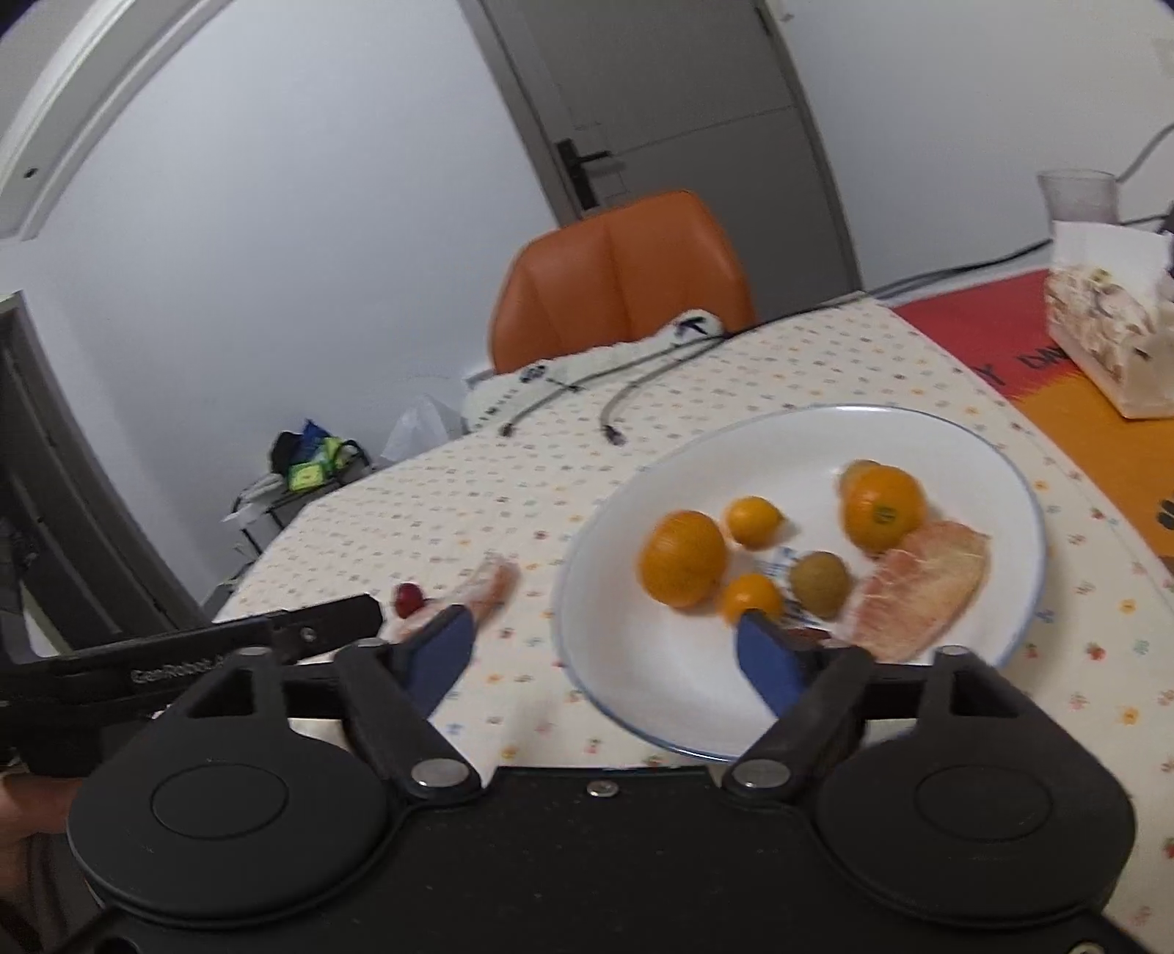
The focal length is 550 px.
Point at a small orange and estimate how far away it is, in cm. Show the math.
Pixel: (752, 591)
Opposite edges: (722, 602), (780, 593)
Apparent size = sqrt((780 - 722)^2 + (602 - 593)^2) = 59 px
Real size: about 2.3 cm
Depth = focal length * real size / apparent size = 550 * 2.3 / 59 = 21.4 cm
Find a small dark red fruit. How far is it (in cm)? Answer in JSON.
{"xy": [409, 597], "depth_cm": 32.4}
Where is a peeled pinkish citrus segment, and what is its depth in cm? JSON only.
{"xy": [915, 591], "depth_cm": 17.7}
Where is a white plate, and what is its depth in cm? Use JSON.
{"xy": [662, 671], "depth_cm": 21.8}
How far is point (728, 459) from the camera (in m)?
0.294
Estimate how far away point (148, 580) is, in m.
2.087
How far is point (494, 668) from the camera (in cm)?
26.9
